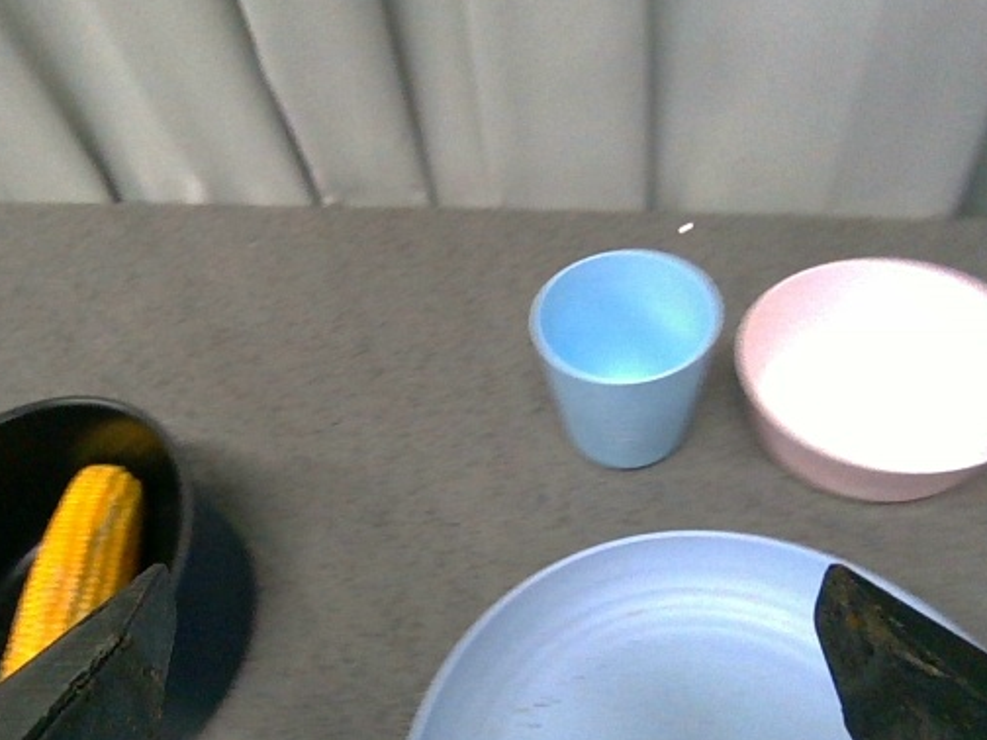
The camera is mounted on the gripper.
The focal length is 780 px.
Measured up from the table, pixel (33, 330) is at 0 centimeters.
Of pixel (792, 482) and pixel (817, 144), pixel (817, 144) is higher.
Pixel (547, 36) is 12 centimeters above the table.
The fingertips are 24 centimeters off the table.
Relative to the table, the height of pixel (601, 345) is 5 centimeters.
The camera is 34 centimeters above the table.
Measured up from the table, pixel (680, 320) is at 6 centimeters.
